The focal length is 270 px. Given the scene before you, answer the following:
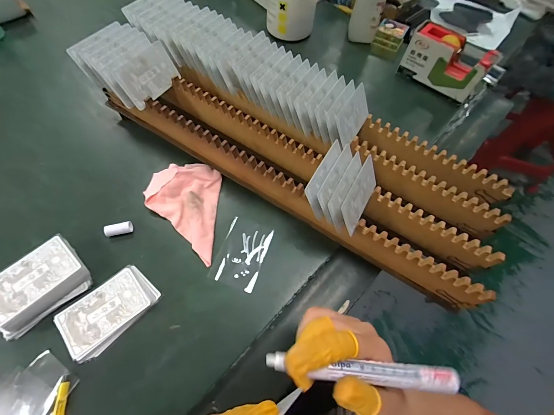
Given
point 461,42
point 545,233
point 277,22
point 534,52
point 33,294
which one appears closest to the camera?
point 33,294

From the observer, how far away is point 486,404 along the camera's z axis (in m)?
0.929

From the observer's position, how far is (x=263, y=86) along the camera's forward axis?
14.10 inches

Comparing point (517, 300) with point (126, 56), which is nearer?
point (126, 56)

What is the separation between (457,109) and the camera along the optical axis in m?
0.491

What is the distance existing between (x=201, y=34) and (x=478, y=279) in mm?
1333

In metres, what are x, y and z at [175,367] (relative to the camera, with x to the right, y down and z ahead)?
(-0.109, 0.171, 0.292)

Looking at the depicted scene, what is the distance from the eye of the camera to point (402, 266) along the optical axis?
32.8cm

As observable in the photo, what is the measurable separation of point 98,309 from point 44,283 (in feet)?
0.200

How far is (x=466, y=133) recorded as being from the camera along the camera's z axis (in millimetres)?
464

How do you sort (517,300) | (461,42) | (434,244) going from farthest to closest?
(517,300)
(461,42)
(434,244)

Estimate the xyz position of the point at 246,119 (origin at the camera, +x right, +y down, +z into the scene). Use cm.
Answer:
(-4.1, -11.9, 37.1)

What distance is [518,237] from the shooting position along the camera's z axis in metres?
1.164

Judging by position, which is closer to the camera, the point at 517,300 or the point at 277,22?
the point at 277,22

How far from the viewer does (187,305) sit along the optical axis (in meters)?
0.316

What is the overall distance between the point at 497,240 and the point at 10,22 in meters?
1.593

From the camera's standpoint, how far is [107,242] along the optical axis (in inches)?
13.50

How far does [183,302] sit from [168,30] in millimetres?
369

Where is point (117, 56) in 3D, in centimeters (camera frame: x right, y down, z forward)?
(-20.5, -19.6, 35.4)

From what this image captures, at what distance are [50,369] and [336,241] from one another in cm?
33.9

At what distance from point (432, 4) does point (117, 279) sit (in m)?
0.917

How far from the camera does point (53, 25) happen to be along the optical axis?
549 mm

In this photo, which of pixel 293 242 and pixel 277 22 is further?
pixel 277 22
